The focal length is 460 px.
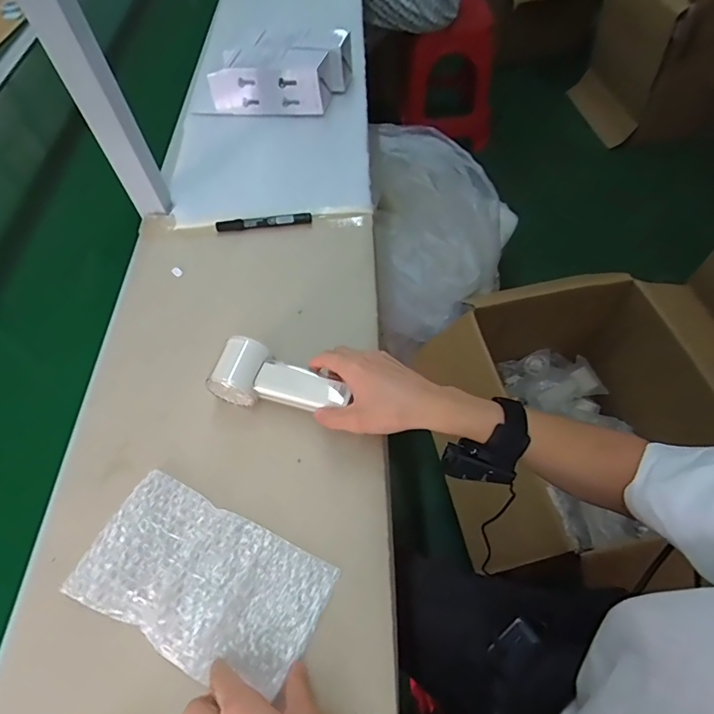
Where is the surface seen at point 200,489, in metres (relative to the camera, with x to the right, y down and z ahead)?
(-0.155, 0.131, 0.457)

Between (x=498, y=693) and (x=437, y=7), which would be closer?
(x=498, y=693)

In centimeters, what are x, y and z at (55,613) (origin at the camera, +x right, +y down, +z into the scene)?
(-26.6, 22.7, 40.7)

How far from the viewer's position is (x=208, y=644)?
383 mm

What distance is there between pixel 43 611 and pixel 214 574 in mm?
153

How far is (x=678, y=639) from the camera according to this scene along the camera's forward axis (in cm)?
28.4

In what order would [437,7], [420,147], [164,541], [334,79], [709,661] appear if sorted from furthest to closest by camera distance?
1. [437,7]
2. [420,147]
3. [334,79]
4. [164,541]
5. [709,661]

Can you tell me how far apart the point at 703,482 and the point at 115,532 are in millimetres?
498

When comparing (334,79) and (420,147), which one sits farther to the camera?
(420,147)

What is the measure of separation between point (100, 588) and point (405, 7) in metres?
1.730

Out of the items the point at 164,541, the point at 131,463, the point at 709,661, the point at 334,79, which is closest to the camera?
the point at 709,661

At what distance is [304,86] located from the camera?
0.737 meters

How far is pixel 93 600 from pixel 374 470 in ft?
0.893

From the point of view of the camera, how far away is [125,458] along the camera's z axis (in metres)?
0.475

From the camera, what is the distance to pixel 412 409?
1.350ft

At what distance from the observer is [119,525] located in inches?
17.21

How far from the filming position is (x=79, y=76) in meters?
0.513

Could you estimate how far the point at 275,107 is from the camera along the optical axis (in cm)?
77.1

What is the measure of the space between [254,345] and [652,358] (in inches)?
46.20

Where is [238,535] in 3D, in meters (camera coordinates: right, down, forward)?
(-0.110, 0.166, 0.430)

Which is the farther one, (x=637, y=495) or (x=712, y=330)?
(x=712, y=330)

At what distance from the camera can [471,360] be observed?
3.450ft

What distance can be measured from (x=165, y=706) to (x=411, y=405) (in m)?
0.319
